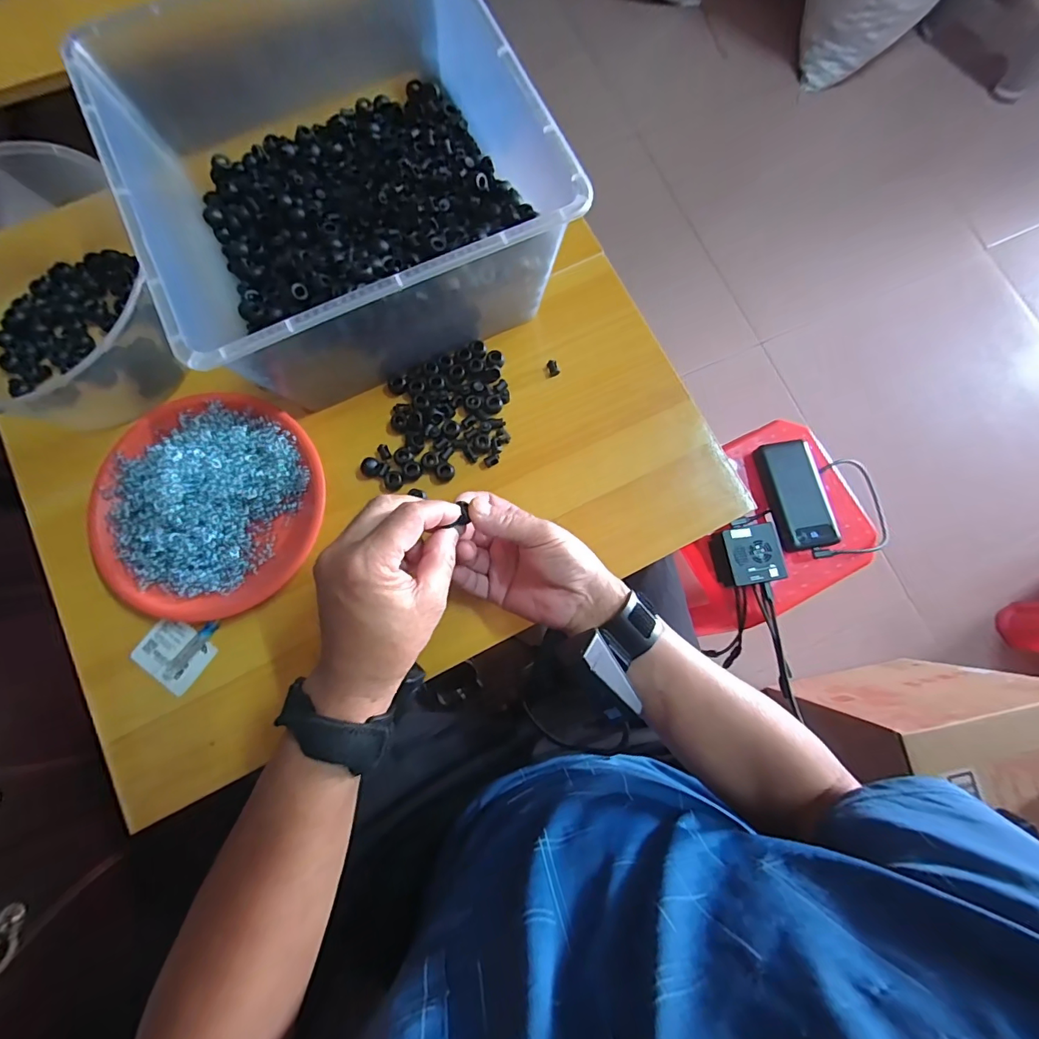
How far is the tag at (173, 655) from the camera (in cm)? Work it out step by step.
Opposite edges: (213, 624), (162, 686)
True size ≈ 7.1 cm
Size in the image = √((213 − 162)² + (686 − 624)²) = 80 px
Focal length ≈ 470 px
Depth = focal length × true size / size in the image = 470 × 7.1 / 80 = 41.7 cm
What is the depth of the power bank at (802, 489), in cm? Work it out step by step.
Opposite edges: (777, 442), (814, 550)
True size ≈ 16.3 cm
Size in the image = √((814 − 777)² + (550 − 442)²) = 114 px
Depth = focal length × true size / size in the image = 470 × 16.3 / 114 = 67.2 cm
